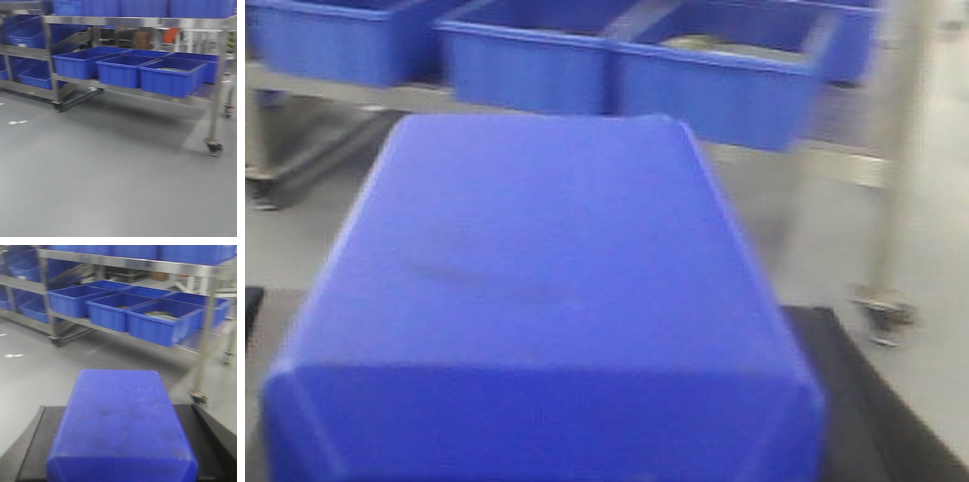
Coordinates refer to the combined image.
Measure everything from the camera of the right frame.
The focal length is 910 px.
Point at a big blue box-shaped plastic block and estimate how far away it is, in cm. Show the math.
Position in the image: (540, 407)
Edge pixels: (266, 379), (816, 379)
Size in the image = 816 - 266 = 550 px
Actual size ≈ 4.5 cm
Distance from the camera = focal length · actual size / size in the image = 910 · 4.5 / 550 = 7.4 cm
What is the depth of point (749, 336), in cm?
7.9
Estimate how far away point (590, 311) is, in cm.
8.2
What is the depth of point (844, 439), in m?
0.087
